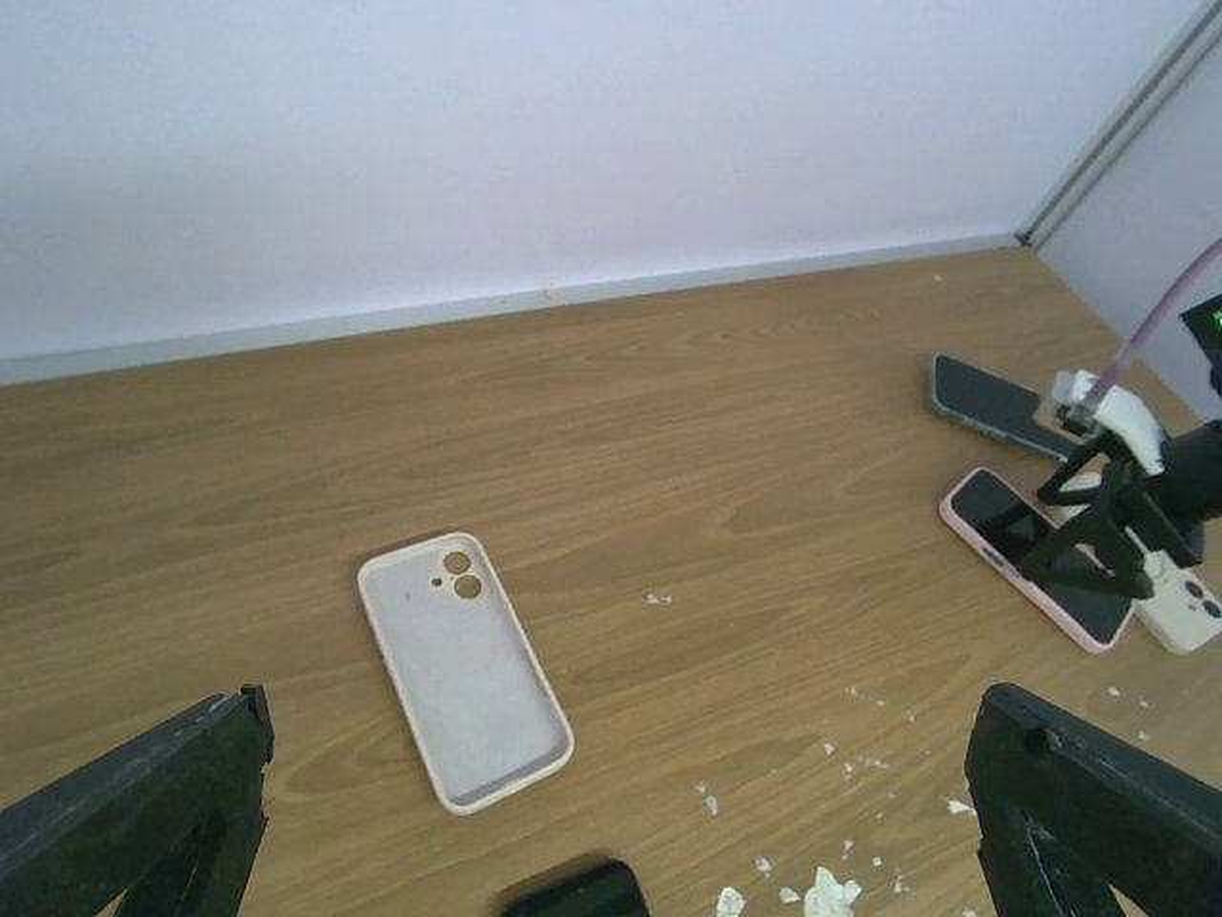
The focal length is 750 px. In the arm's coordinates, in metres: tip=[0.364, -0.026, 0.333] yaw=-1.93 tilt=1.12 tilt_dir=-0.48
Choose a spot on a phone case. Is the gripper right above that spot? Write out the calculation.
Phone case: at (485, 717)
Going straight down, the gripper lands: below the picture
Offset right in the picture ≈ 0.005 m
Offset up in the picture ≈ 0.110 m
Picture right, in the arm's axes = (cos(yaw), sin(yaw)) = (cos(-1.93), sin(-1.93)) = (-0.352, -0.936)
Picture up, in the arm's axes = (-sin(yaw), cos(yaw)) = (0.936, -0.352)
Move = offset right × picture right + offset up × picture up = 0.005 × (-0.352, -0.936) + 0.110 × (0.936, -0.352) = (0.101, -0.043) m
Target = tip + move = (0.364, -0.026) + (0.101, -0.043) = (0.465, -0.069) m
Distance to move = √(0.101² + (-0.043)²) = 0.110 m
Lined up (within 0.02 m)? 0.110 ≥ 0.02, so no
